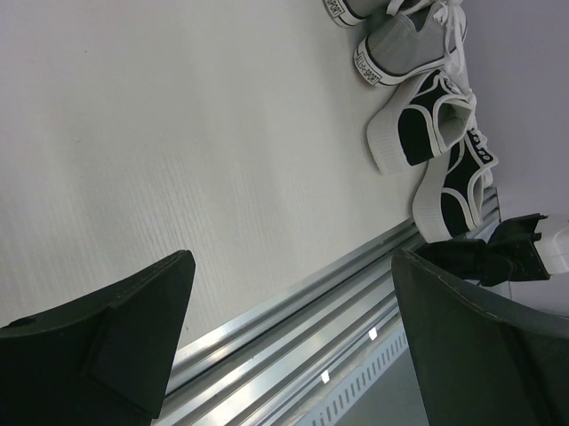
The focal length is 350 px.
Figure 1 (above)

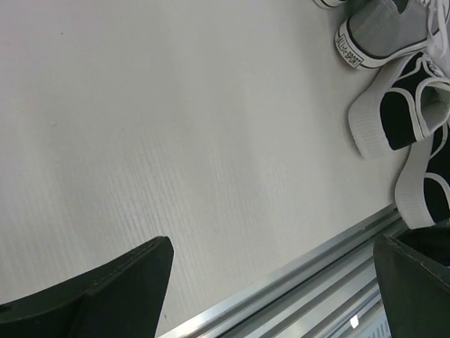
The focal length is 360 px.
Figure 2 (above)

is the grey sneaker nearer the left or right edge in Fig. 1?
Right
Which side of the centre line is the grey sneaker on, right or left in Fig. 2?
Right
